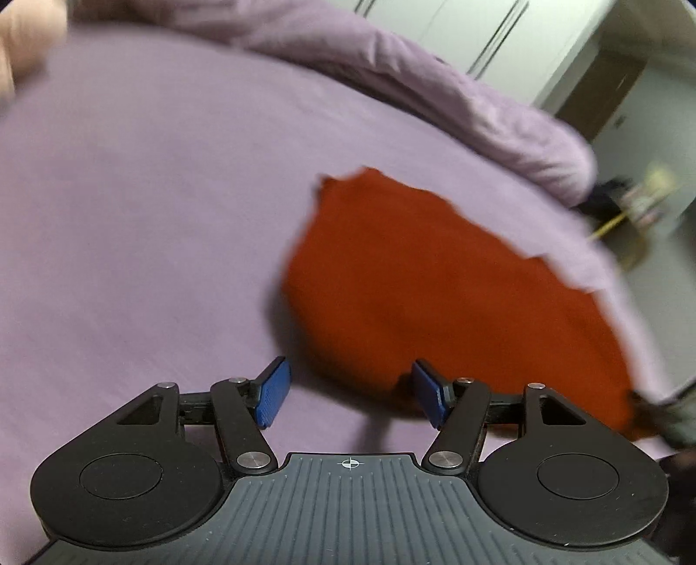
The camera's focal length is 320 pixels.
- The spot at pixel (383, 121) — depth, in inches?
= 21.1
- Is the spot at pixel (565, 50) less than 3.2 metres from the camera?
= Yes
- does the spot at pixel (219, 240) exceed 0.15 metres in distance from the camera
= Yes
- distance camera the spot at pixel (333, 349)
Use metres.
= 0.153
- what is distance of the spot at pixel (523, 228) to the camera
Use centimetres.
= 50.3
